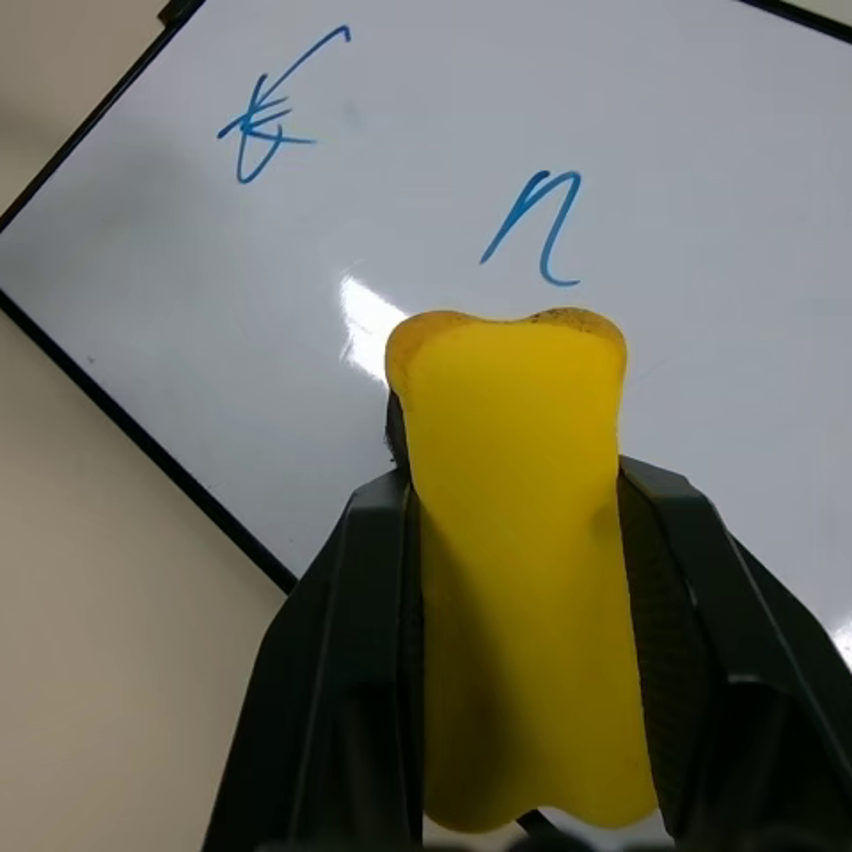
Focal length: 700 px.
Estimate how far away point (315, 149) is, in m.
0.20
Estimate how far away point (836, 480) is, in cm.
15.6
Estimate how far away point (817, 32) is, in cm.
18.6
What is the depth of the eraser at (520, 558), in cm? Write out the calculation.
Physical size ≈ 6.3 cm
Opposite edges: (504, 322), (538, 808)
Size in the image = sqrt((538 - 504)^2 + (808 - 322)^2) = 487 px
Depth = focal length * physical size / size in the image = 700 * 6.3 / 487 = 9.1 cm
